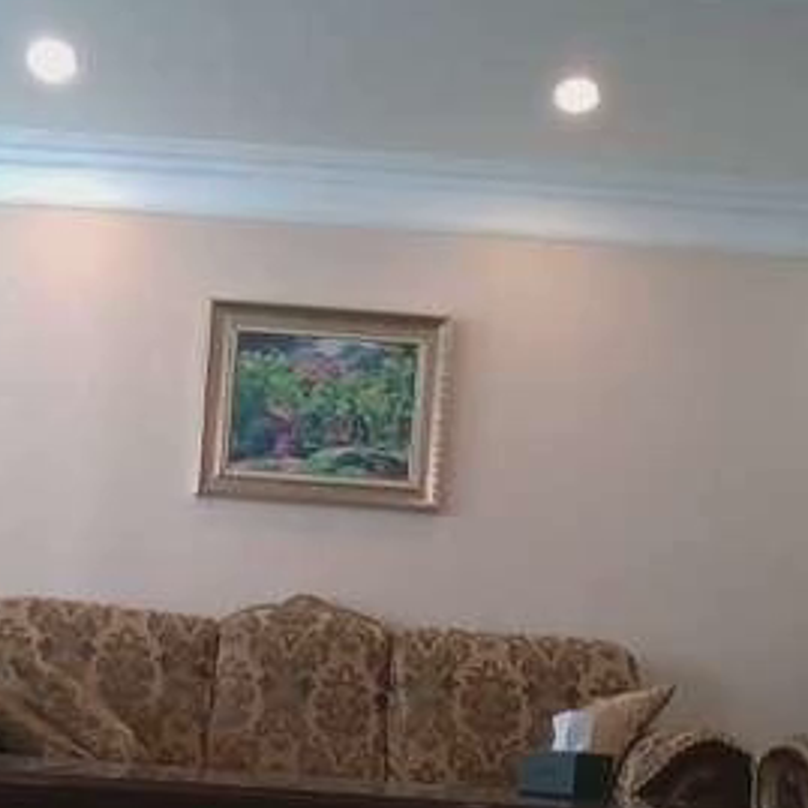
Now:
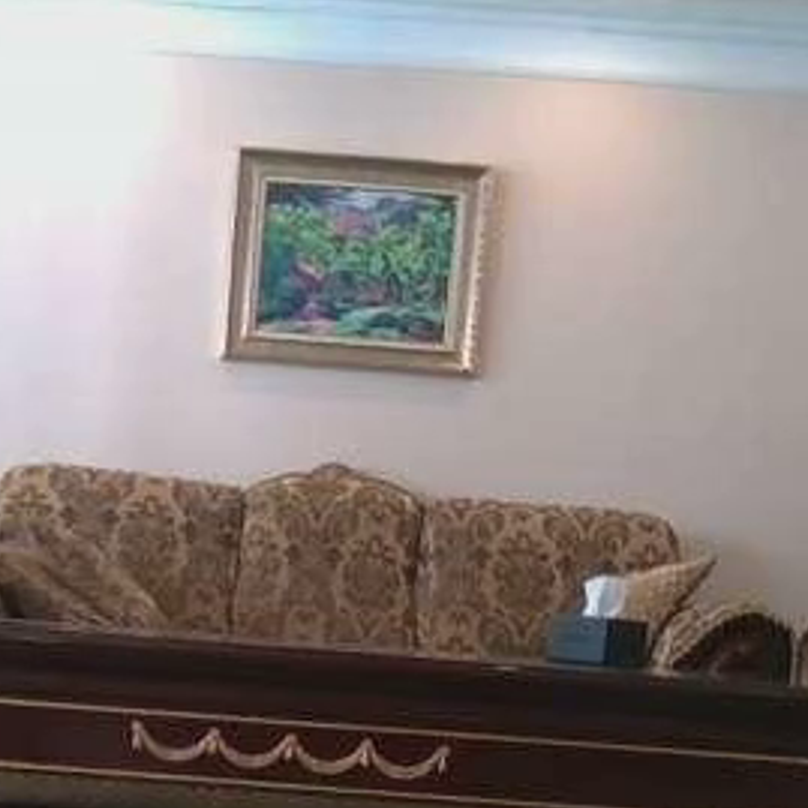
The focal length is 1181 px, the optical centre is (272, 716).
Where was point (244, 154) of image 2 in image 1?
[216, 305]
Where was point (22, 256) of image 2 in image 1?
[3, 400]
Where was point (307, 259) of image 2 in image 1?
[277, 402]
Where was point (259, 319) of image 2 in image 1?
[232, 458]
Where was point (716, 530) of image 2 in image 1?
[674, 658]
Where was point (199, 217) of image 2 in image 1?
[173, 364]
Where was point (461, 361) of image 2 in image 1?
[425, 497]
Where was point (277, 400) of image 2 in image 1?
[249, 535]
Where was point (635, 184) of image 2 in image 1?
[584, 334]
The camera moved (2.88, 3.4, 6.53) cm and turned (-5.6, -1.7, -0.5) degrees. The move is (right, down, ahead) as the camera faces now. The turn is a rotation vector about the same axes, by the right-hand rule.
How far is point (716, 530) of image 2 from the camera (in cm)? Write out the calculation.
Match in image 1: (674, 658)
Lens distortion: small
With the camera's turn undone = (674, 658) rotated by (5.6, 1.7, 0.5) degrees = (719, 544)
Parallax in y = 544 - 530 = 14 px
Pixels from centre = 544 - 716 = -172 px
Depth = (focal length * move down - pixels from centre * move ahead) / parallax = (1181 * 3.4 - (-172) * 6.53) / 14 = (4015.4 - (-1123.16)) / 14 = 5138.56 / 14 = 367.0 cm
